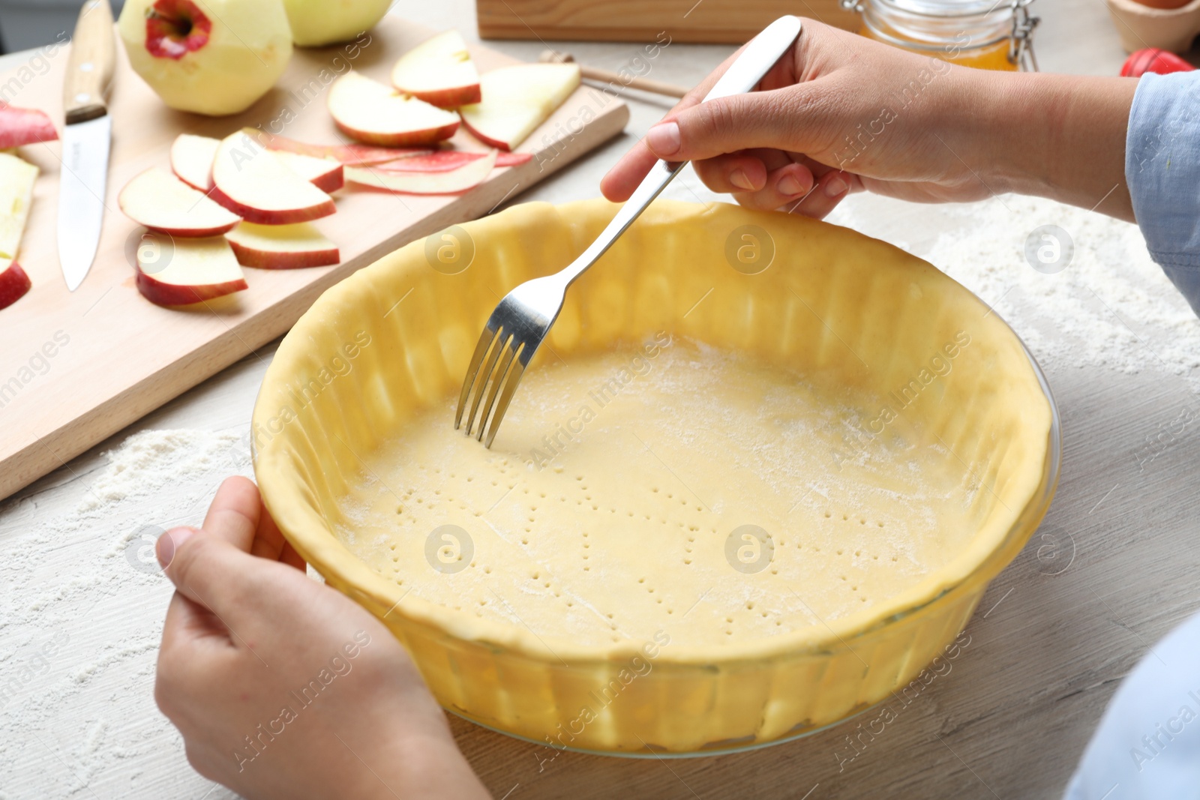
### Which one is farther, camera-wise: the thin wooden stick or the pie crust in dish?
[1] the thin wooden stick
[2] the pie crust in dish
[1]

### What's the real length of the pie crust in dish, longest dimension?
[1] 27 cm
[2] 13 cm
[1]

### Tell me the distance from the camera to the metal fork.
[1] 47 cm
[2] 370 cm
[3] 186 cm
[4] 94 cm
[1]

